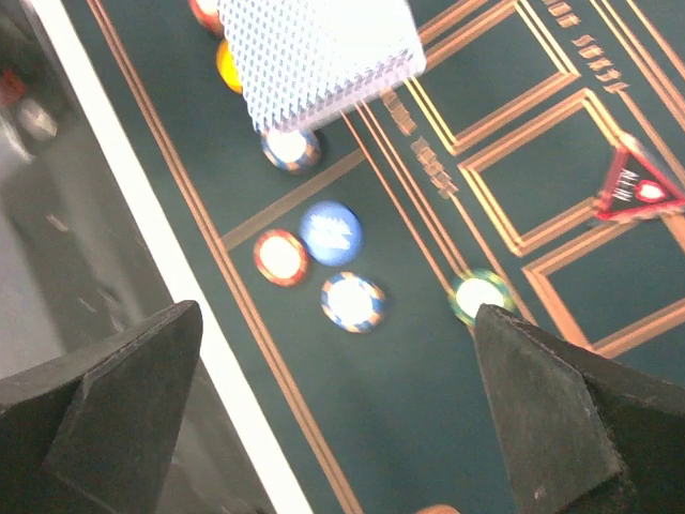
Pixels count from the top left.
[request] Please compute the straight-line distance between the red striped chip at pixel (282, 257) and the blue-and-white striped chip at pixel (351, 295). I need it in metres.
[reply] 0.068
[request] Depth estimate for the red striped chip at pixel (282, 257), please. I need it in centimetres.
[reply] 37.6
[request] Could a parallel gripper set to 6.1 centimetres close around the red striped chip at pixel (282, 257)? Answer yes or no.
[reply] yes
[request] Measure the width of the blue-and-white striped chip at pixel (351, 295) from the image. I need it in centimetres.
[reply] 4.9
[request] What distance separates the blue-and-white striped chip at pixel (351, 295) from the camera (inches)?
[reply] 13.8
